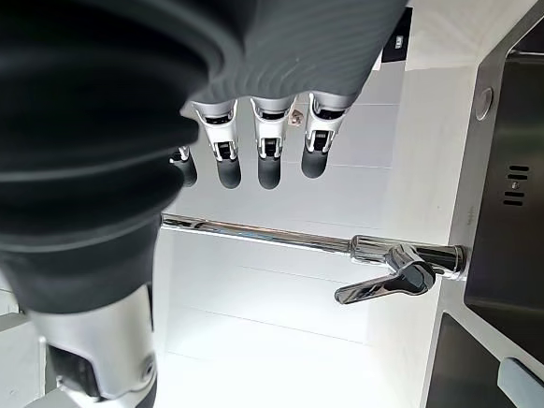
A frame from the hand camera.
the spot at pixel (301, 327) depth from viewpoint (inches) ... 58
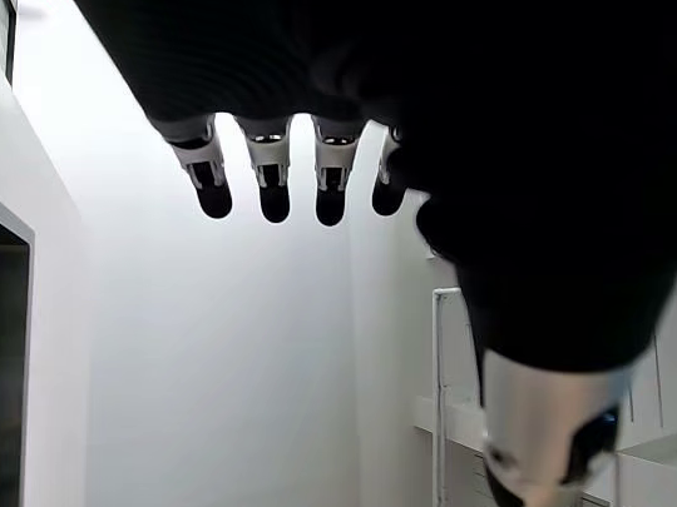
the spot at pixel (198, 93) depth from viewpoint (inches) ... 3
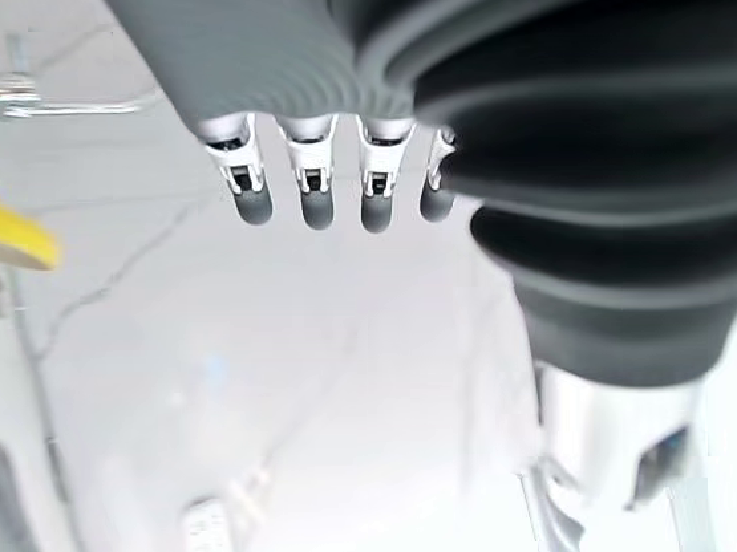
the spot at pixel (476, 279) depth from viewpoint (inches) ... 47
